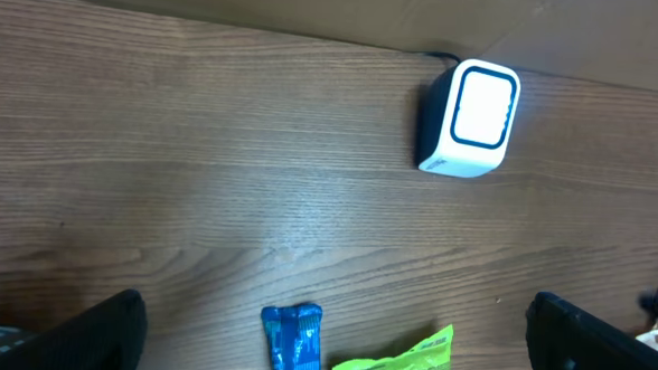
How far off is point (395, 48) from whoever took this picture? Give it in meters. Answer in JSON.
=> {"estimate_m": 0.478}
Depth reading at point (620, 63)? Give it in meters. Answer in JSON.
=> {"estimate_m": 0.507}
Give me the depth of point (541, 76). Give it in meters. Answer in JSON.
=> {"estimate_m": 0.538}
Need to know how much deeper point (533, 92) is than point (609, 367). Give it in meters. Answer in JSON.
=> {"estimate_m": 0.464}
